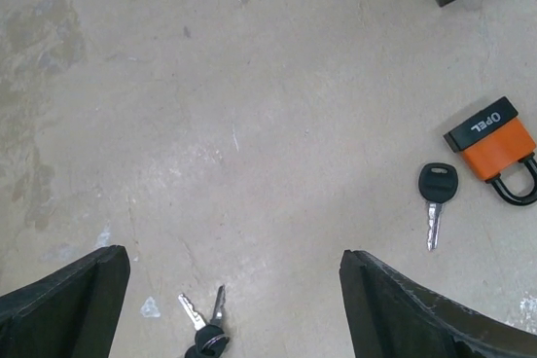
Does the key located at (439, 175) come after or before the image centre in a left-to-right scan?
after
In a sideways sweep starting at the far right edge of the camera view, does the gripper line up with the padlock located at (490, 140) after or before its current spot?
before
